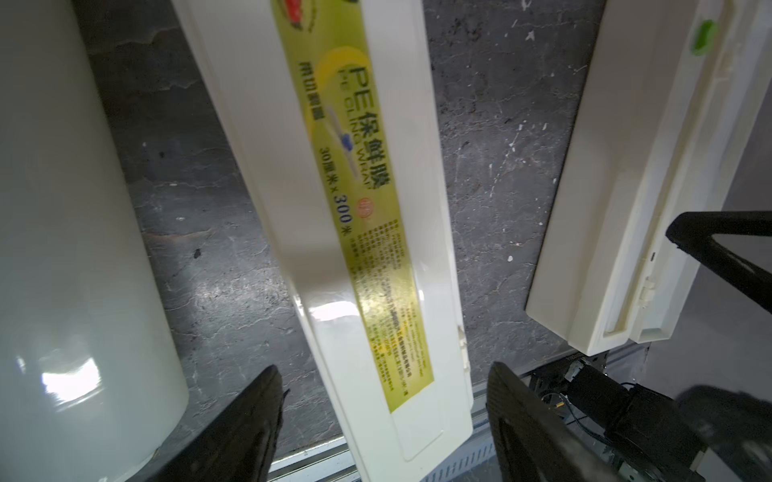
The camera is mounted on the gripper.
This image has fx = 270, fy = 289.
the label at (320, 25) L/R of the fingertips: left
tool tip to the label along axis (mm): 44
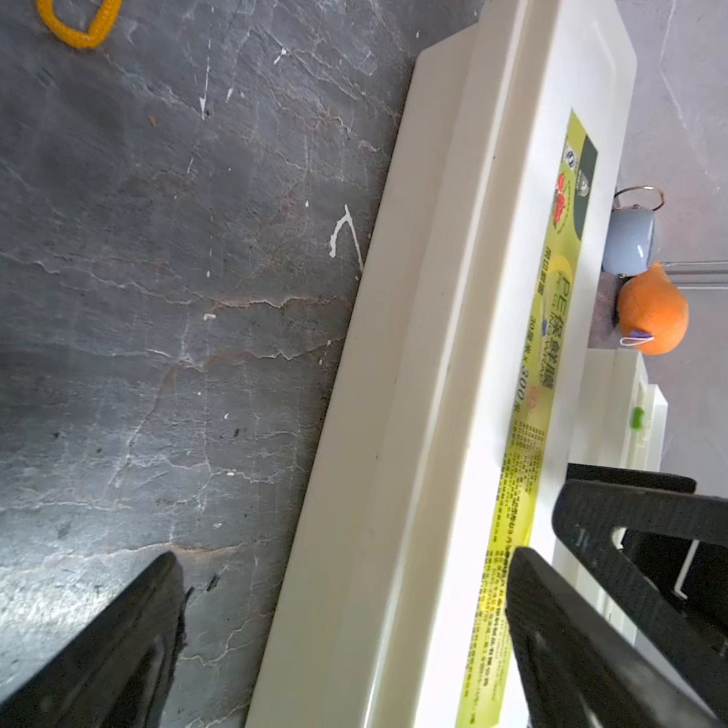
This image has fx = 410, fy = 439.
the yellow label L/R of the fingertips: right
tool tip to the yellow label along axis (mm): 23
